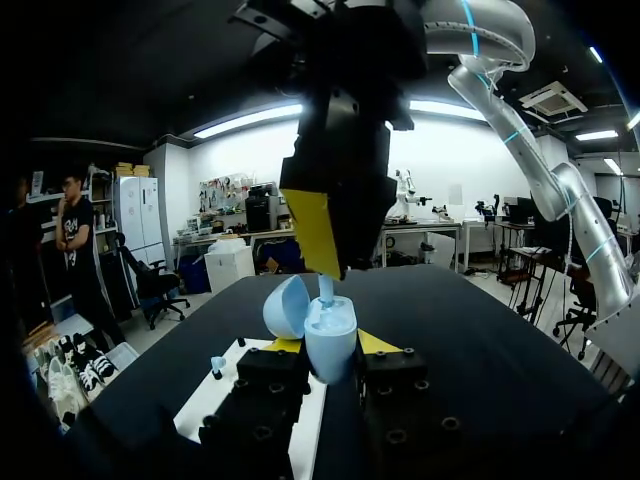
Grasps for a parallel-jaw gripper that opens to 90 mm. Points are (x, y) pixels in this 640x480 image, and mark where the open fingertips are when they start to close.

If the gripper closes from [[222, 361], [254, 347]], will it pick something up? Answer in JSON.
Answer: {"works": false, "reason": "misses"}

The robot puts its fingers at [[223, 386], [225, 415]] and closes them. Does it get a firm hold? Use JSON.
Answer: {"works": false, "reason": "misses"}

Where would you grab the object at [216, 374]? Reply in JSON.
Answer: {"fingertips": [[202, 374], [241, 371]]}

